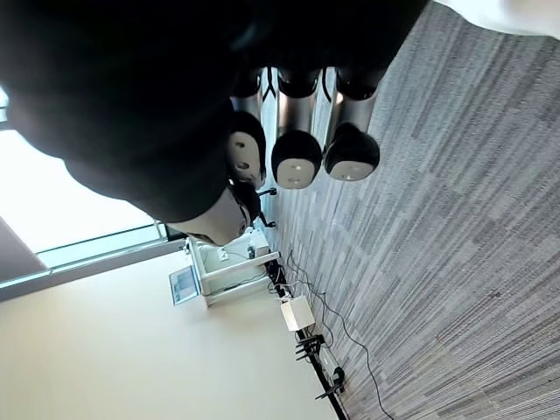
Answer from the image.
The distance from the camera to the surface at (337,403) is 2444 mm.
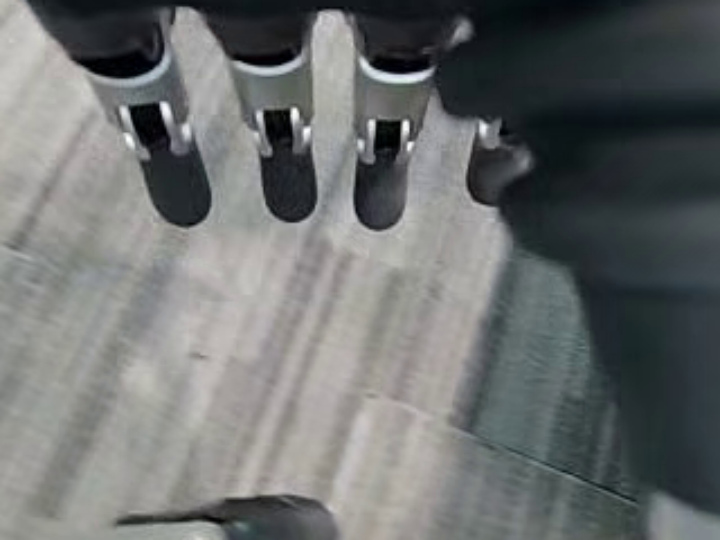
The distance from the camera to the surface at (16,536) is 519 mm.
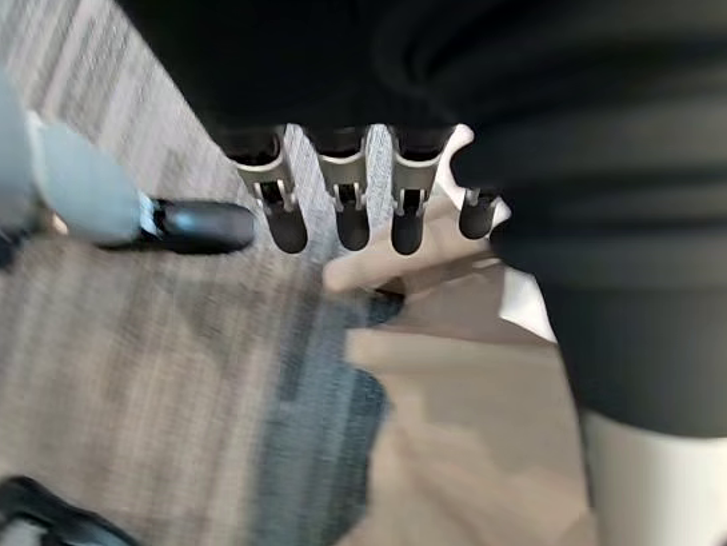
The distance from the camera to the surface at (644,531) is 66 mm.
